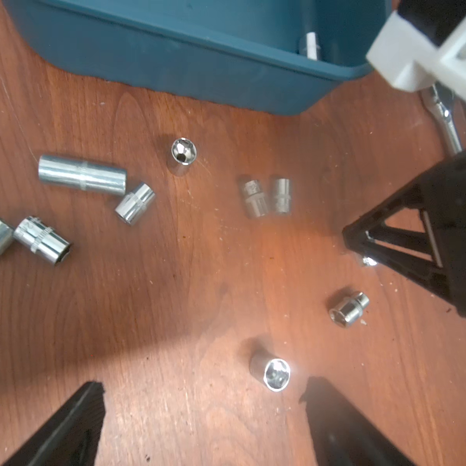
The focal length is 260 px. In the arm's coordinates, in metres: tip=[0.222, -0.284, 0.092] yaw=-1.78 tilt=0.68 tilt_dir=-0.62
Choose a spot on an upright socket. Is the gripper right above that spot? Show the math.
Upright socket: at (272, 370)
Where the gripper would land: (171, 336)
Gap right in the picture ≈ 0.065 m
Gap up in the picture ≈ -0.022 m
Picture right, in the arm's axes = (cos(yaw), sin(yaw)) = (cos(-1.78), sin(-1.78)) = (-0.208, -0.978)
Picture up, in the arm's axes = (-sin(yaw), cos(yaw)) = (0.978, -0.208)
Move = gap right * picture right + gap up * picture up = 0.065 * (-0.208, -0.978) + (-0.022) * (0.978, -0.208) = (-0.035, -0.059) m
Target = tip + move = (0.222, -0.284) + (-0.035, -0.059) = (0.187, -0.343) m
Length of the move = sqrt((-0.035)^2 + (-0.059)^2) = 0.069 m
Lined up (within 0.02 m)? 0.069 >= 0.02, so no
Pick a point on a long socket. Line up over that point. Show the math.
Long socket: at (81, 175)
Where the gripper would land: (171, 336)
Gap right in the picture ≈ -0.057 m
Gap up in the picture ≈ 0.092 m
Picture right, in the arm's axes = (cos(yaw), sin(yaw)) = (cos(-1.78), sin(-1.78)) = (-0.208, -0.978)
Picture up, in the arm's axes = (-sin(yaw), cos(yaw)) = (0.978, -0.208)
Move = gap right * picture right + gap up * picture up = -0.057 * (-0.208, -0.978) + 0.092 * (0.978, -0.208) = (0.102, 0.037) m
Target = tip + move = (0.222, -0.284) + (0.102, 0.037) = (0.324, -0.247) m
Length of the move = sqrt(0.102^2 + 0.037^2) = 0.109 m
Lined up already (within 0.02 m)? 0.109 >= 0.02, so no
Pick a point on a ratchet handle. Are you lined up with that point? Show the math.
Ratchet handle: at (445, 117)
Where the gripper would land: (171, 336)
Gap right in the picture ≈ 0.273 m
Gap up in the picture ≈ 0.186 m
Picture right, in the arm's axes = (cos(yaw), sin(yaw)) = (cos(-1.78), sin(-1.78)) = (-0.208, -0.978)
Picture up, in the arm's axes = (-sin(yaw), cos(yaw)) = (0.978, -0.208)
Move = gap right * picture right + gap up * picture up = 0.273 * (-0.208, -0.978) + 0.186 * (0.978, -0.208) = (0.125, -0.306) m
Target = tip + move = (0.222, -0.284) + (0.125, -0.306) = (0.347, -0.590) m
Length of the move = sqrt(0.125^2 + (-0.306)^2) = 0.331 m
Lined up (within 0.02 m)? 0.331 >= 0.02, so no
